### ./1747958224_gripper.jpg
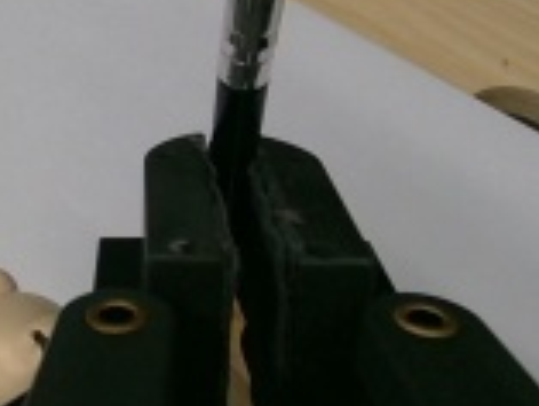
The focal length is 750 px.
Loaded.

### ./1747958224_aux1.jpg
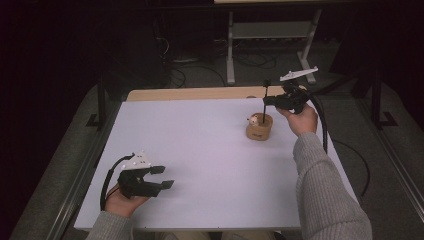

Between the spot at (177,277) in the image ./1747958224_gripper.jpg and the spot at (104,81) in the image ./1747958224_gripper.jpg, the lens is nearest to the spot at (177,277) in the image ./1747958224_gripper.jpg.
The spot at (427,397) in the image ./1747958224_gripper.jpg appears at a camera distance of 63 mm.
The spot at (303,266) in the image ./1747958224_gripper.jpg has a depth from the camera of 77 mm.
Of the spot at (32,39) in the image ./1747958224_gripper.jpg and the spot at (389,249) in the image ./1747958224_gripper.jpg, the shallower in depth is the spot at (389,249) in the image ./1747958224_gripper.jpg.
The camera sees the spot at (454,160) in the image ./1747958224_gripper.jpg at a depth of 298 mm.
